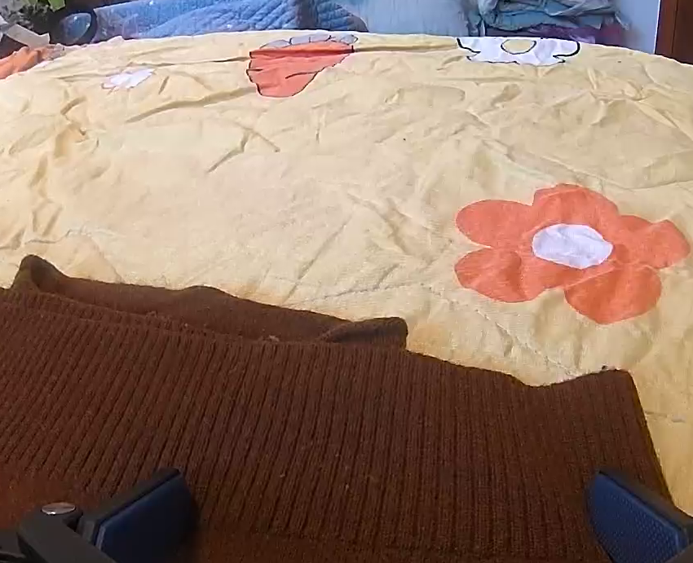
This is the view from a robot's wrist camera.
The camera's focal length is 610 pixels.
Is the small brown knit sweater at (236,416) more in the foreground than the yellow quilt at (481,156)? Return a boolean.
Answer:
True
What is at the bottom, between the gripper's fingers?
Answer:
a brown ribbed knit garment
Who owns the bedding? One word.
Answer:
Unknown
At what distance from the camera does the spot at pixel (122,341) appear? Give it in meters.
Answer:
0.187m
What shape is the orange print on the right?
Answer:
a flower with rounded petals
